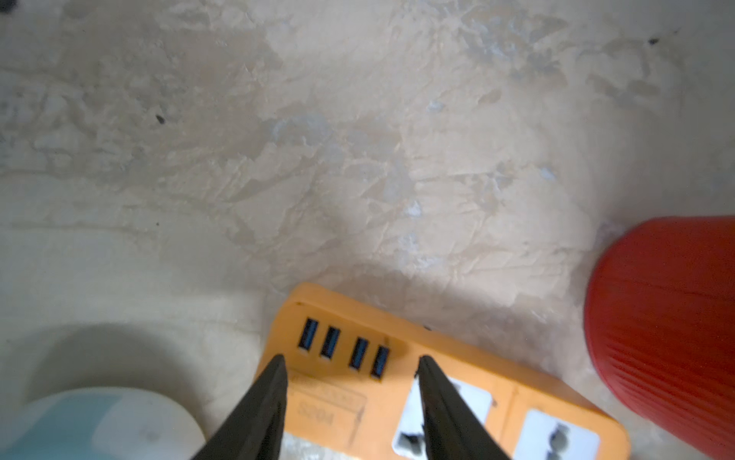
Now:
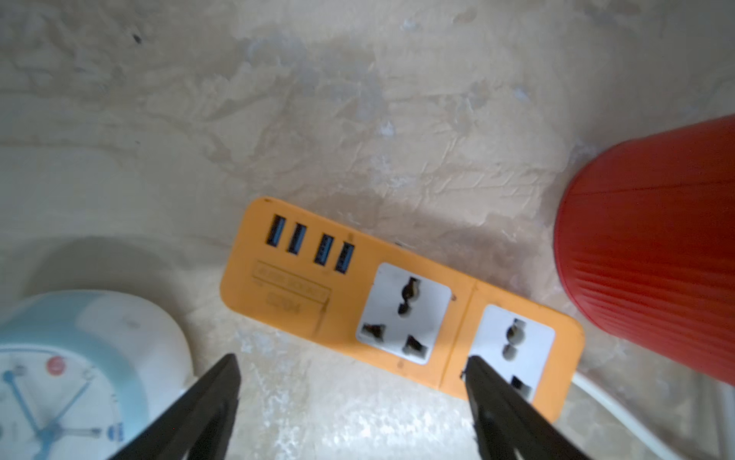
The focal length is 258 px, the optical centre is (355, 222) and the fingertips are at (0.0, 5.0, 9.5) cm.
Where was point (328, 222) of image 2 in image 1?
[362, 325]
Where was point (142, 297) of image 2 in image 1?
[158, 392]
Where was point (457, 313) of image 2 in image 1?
[498, 420]
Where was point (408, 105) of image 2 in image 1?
[434, 185]
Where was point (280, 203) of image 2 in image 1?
[313, 306]
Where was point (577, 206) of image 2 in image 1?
[609, 291]
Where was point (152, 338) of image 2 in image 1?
[172, 450]
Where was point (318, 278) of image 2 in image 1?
[352, 385]
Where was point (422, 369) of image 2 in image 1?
out of view
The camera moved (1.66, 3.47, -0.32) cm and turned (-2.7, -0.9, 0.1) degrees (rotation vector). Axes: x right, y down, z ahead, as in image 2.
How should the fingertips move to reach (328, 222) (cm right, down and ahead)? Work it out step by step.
Match in image 1: (362, 325)
Lens distortion: small
With the camera's turn undone = (362, 325) rotated by (2.7, 0.9, -0.1) degrees = (366, 311)
Shift in y = 311 - 222 = 89 px
Pixels from centre = 311 - 222 = 89 px
Depth = (focal length * move down - pixels from centre * move ahead) / shift = (258 * 3.47 - 89 * (-0.32)) / 89 = (895.26 - (-28.48)) / 89 = 923.74 / 89 = 10.4 cm
Right of the camera = (x - centre x) * depth / focal length = (328 - 355) * 10.4 / 258 = -1.1 cm
Down from the camera = (y - centre y) * depth / focal length = (222 - 222) * 10.4 / 258 = 0.0 cm
From the fingertips = (right, down, depth) - fingertips = (-1.1, 0.0, 10.4) - (0.0, 5.0, 9.5) = (-1.1, -5.0, 0.9) cm
Between the fingers? no
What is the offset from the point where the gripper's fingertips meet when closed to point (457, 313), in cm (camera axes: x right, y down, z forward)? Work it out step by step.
Match in image 1: (498, 420)
Lens distortion: small
With the camera's turn undone = (498, 420) rotated by (2.7, 0.9, -0.1) degrees = (499, 403)
Shift in y = 403 - 313 = 90 px
Pixels from centre = 403 - 222 = 181 px
Depth = (focal length * move down - pixels from centre * move ahead) / shift = (258 * 3.47 - 181 * (-0.32)) / 90 = (895.26 - (-57.92)) / 90 = 953.18 / 90 = 10.6 cm
Right of the camera ≈ 4.2 cm
Down from the camera ≈ 3.5 cm
From the fingertips = (right, down, depth) - fingertips = (4.2, 3.5, 10.6) - (0.0, 5.0, 9.5) = (4.2, -1.5, 1.1) cm
Between the fingers? no
